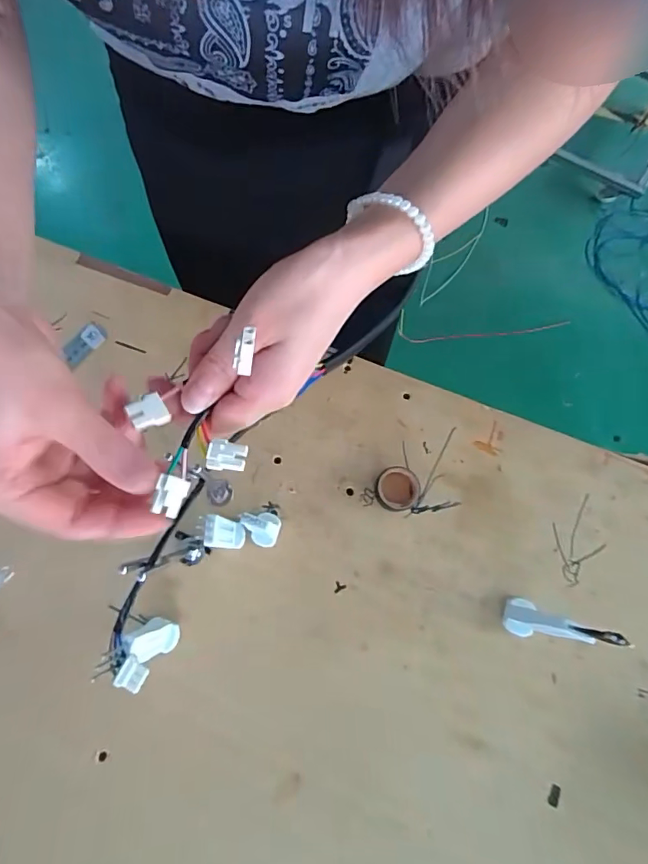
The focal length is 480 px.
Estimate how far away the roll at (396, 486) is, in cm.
44.0
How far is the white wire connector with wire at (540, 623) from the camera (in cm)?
34.2
